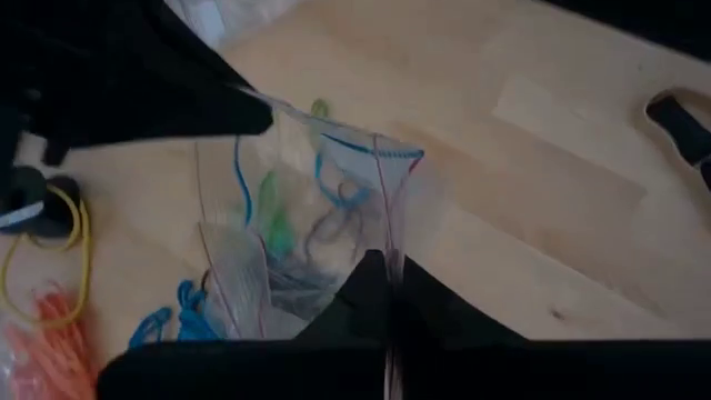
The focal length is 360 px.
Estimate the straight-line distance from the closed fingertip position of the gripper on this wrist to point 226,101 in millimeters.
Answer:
90

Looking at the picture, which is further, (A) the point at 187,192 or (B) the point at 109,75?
(A) the point at 187,192

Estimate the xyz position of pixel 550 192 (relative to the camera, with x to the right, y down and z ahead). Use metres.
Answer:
(0.159, -0.009, 0.296)

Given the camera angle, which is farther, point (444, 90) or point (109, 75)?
point (444, 90)

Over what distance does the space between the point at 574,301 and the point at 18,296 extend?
52.4cm

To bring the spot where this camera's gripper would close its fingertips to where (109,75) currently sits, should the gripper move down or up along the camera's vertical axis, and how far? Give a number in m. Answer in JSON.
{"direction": "up", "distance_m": 0.057}

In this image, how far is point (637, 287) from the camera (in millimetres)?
272

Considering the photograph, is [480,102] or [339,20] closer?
[480,102]

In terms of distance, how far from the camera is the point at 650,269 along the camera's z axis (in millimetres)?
273

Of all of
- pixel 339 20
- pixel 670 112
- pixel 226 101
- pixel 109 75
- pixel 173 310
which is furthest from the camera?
pixel 339 20

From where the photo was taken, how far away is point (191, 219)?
34.7 cm

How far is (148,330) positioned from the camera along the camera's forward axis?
329 mm

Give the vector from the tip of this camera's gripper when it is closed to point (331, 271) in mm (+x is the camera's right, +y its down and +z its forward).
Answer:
(-32, 37, 187)

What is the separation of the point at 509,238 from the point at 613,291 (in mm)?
85

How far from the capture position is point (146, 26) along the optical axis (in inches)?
4.33

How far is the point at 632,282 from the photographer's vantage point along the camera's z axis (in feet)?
0.897

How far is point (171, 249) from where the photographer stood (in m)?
0.345

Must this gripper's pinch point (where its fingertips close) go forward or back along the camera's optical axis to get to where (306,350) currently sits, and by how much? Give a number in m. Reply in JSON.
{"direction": "back", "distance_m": 0.075}

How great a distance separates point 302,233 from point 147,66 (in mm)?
218

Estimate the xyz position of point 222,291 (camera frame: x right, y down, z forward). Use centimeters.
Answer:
(-12.0, 7.8, 31.8)

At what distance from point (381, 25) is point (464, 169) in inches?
6.53

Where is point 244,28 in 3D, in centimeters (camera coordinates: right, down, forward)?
(-11.8, -18.3, 37.3)

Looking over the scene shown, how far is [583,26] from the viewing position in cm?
31.7

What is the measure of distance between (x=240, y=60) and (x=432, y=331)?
377 millimetres

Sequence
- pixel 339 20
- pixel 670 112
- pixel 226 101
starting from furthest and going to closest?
pixel 339 20 > pixel 670 112 > pixel 226 101

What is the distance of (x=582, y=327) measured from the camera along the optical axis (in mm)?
274

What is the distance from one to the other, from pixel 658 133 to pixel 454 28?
192 mm
